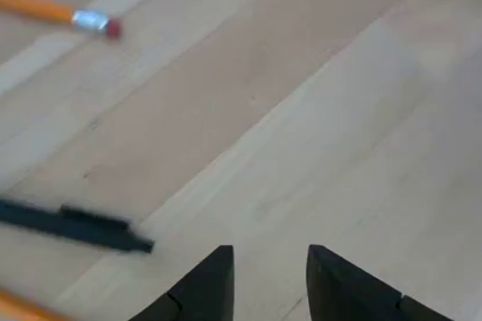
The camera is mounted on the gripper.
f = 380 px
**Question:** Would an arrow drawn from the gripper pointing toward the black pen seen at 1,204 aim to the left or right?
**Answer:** Left

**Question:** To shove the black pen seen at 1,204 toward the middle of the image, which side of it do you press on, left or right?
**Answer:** Left

